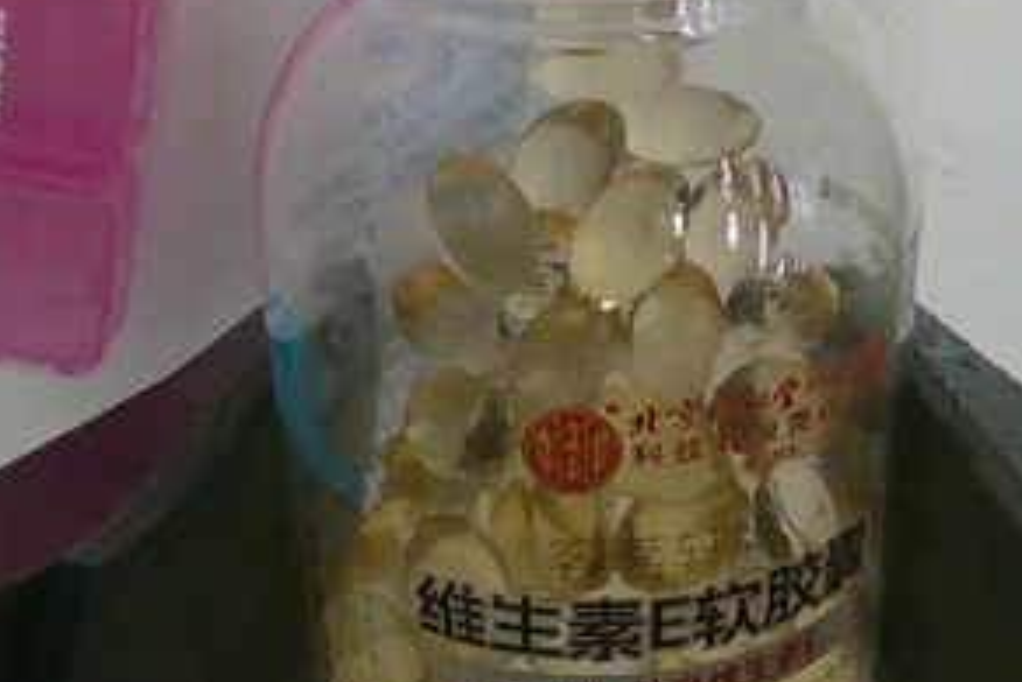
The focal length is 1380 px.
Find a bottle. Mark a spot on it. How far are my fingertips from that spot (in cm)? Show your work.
Where the fingertips would meet: pixel (598, 299), depth ≈ 14.9 cm
Bottle: pixel (586, 197), depth ≈ 9.1 cm
Ahead = object depth − fingertip depth = 9.1 − 14.9 = -5.8 cm
Right of the fingertips ≈ 0.0 cm
Down from the fingertips ≈ -1.3 cm
Total distance = √(ahead² + right² + down²) = √((-5.8)² + 0.0² + (-1.3)²) = 5.9 cm
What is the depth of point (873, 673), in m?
0.112
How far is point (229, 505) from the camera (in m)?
0.096
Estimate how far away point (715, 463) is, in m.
0.092
